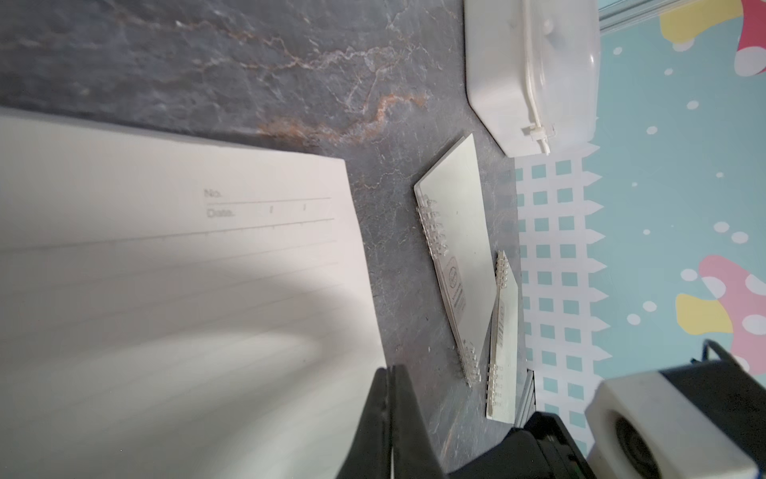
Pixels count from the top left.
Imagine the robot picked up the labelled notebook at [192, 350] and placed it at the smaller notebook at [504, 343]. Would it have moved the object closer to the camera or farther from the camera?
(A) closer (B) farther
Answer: (B) farther
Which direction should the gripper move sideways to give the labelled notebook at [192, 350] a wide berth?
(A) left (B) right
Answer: (B) right
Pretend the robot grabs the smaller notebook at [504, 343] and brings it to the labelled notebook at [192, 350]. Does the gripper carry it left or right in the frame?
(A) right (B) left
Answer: (B) left
